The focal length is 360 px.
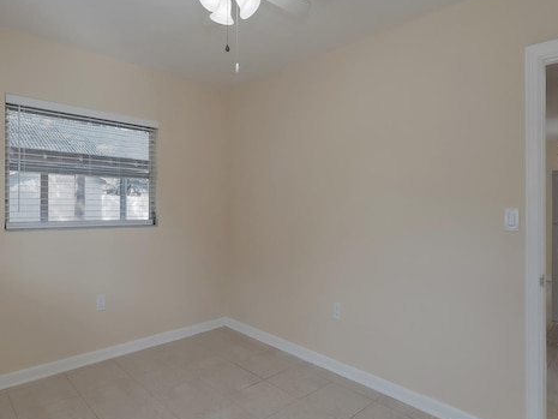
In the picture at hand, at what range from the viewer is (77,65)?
2697 millimetres

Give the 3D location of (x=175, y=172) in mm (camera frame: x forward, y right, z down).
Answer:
(3403, -1020, -366)

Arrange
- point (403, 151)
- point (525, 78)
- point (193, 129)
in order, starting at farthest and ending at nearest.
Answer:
point (193, 129) → point (403, 151) → point (525, 78)

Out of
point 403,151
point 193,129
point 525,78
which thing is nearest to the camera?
point 525,78

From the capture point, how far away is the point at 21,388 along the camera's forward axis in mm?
2414

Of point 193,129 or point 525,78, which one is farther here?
point 193,129

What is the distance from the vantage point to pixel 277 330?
3.34m

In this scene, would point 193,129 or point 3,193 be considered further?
point 193,129

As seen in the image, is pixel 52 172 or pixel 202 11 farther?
pixel 52 172

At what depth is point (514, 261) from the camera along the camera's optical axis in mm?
2075

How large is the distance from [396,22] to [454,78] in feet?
1.85

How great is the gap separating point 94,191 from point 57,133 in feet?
1.75

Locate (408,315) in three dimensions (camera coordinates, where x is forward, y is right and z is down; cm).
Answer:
(249, 86, 71)

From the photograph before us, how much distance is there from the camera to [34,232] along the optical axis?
251 centimetres

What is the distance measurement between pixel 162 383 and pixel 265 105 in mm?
2542

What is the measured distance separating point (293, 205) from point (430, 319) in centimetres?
138

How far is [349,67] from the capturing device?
2.76m

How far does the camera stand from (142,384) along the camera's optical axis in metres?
2.54

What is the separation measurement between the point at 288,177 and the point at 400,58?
4.21ft

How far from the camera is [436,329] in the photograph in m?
2.37

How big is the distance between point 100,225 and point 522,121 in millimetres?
3002

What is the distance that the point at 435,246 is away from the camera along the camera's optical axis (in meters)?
2.37

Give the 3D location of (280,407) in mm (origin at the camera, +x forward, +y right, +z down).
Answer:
(2341, -2, 1279)
